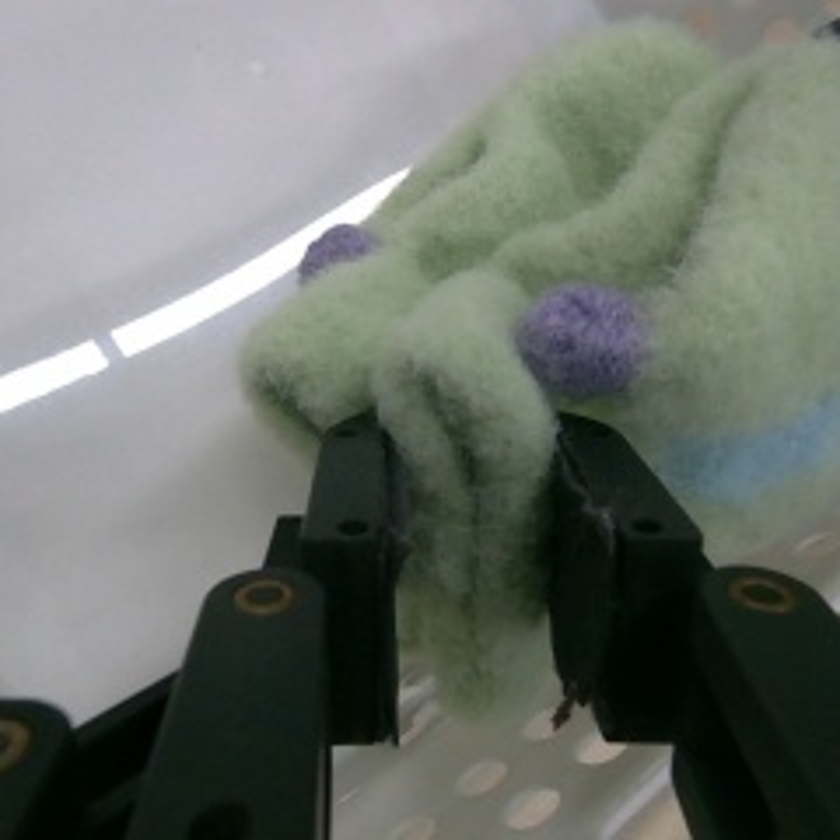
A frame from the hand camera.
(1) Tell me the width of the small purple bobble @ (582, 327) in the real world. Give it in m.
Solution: 0.014
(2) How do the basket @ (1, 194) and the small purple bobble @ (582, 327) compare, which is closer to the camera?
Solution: small purple bobble
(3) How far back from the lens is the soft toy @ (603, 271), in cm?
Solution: 9.1
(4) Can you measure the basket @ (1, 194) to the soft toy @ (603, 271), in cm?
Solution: 10.9
